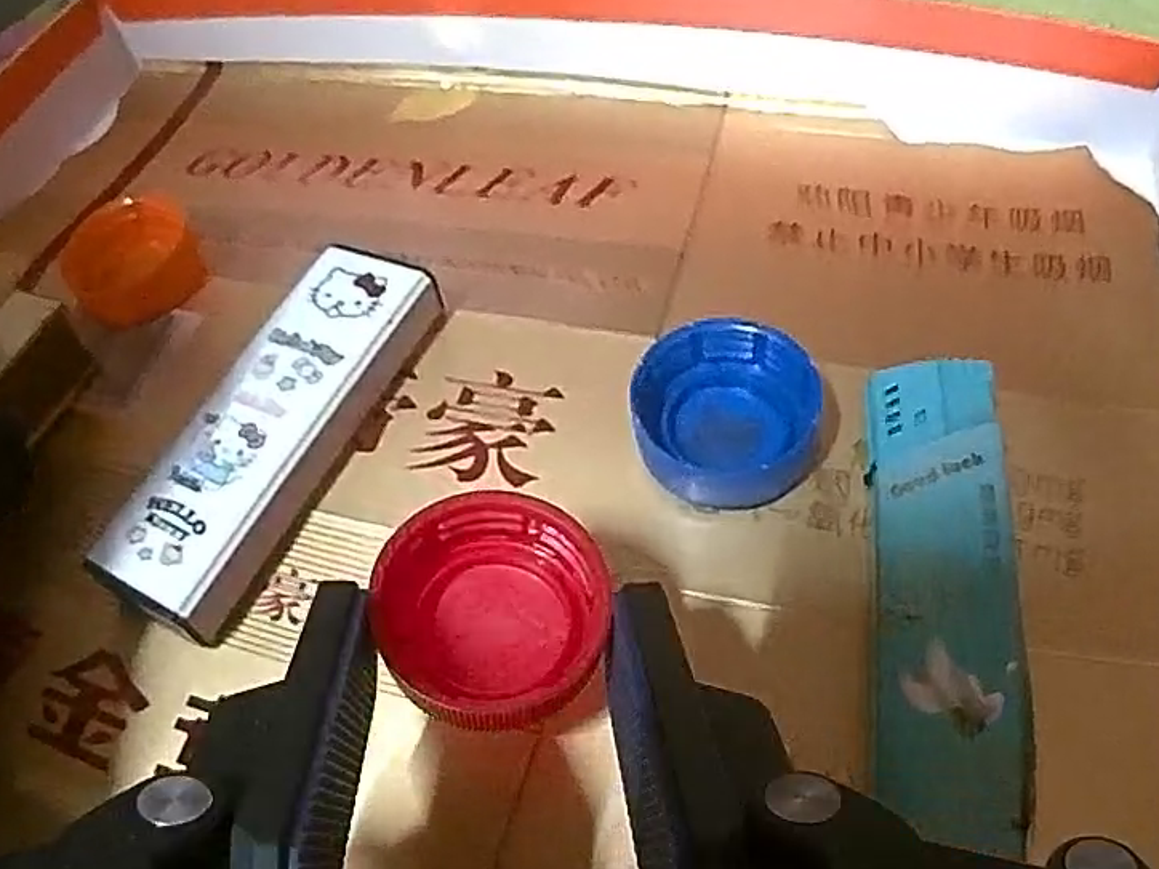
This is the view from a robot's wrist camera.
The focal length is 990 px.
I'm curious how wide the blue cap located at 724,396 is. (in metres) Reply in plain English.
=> A grasp on the blue cap located at 724,396 requires a jaw opening of about 0.031 metres.
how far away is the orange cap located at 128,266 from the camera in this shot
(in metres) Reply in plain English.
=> The orange cap located at 128,266 appears at a camera distance of 0.199 metres.
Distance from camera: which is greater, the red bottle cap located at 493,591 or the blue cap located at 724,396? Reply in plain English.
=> Out of the red bottle cap located at 493,591 and the blue cap located at 724,396, the one further from the camera is the blue cap.
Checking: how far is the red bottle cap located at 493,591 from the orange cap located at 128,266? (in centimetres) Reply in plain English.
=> The estimated distance from the orange cap located at 128,266 to the red bottle cap located at 493,591 is 11.7 centimetres.
